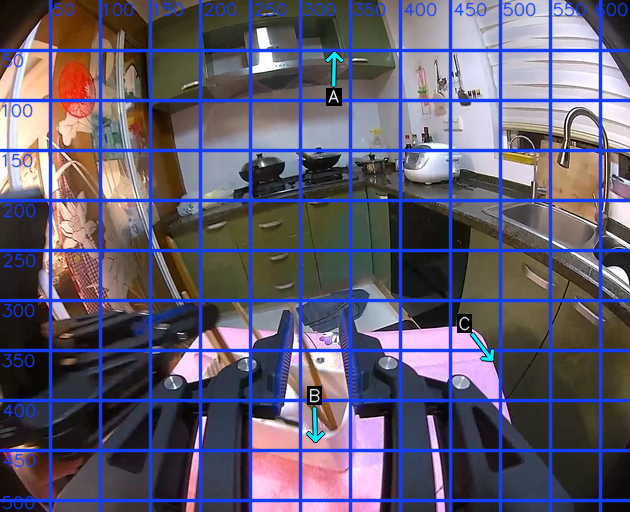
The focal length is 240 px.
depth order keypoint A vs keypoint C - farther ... Keypoint A
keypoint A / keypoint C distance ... 1985 mm
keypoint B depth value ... 140 mm
